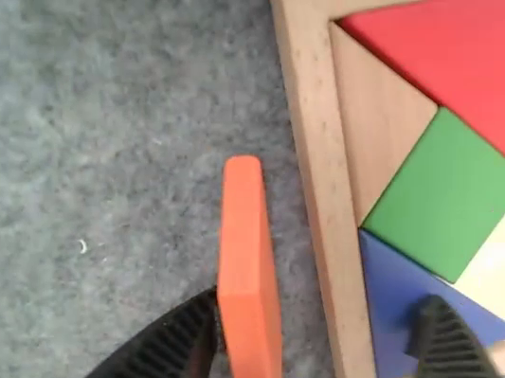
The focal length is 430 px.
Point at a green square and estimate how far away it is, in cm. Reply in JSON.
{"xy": [445, 194], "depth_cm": 11.8}
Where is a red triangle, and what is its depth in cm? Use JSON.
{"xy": [459, 66], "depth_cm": 10.8}
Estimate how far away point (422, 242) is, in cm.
12.0
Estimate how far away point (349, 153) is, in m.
0.11
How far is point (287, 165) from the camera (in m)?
0.11
